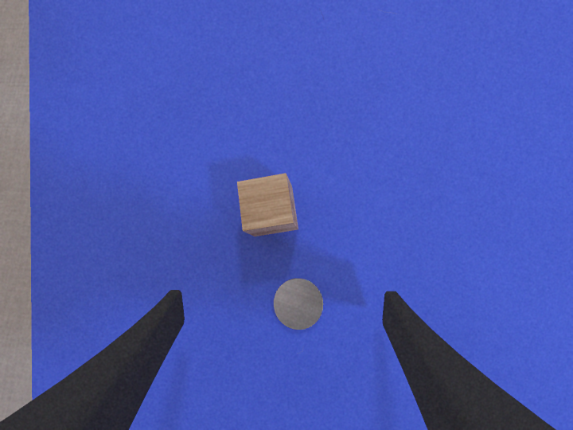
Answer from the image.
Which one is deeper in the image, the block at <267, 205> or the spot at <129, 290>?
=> The spot at <129, 290>
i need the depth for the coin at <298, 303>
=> 14.1 cm
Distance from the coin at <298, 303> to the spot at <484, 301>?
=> 7.8 cm
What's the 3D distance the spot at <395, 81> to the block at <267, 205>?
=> 8.9 cm
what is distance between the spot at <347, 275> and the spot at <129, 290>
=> 10.4 cm
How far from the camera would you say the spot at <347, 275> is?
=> 14.2 cm
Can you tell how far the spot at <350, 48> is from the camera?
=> 16.1 cm
